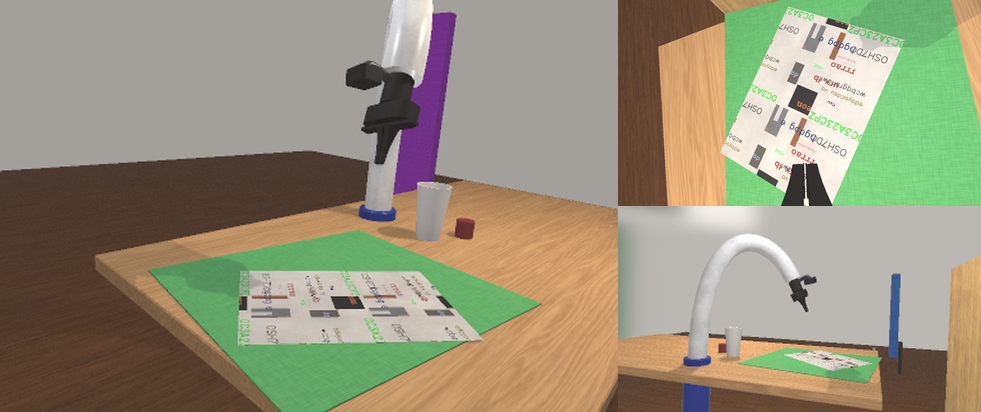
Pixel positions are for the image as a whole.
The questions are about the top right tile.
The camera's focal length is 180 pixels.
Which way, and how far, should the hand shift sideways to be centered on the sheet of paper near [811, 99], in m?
0.015 m to the right.
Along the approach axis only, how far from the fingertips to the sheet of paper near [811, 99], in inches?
7.8 in.
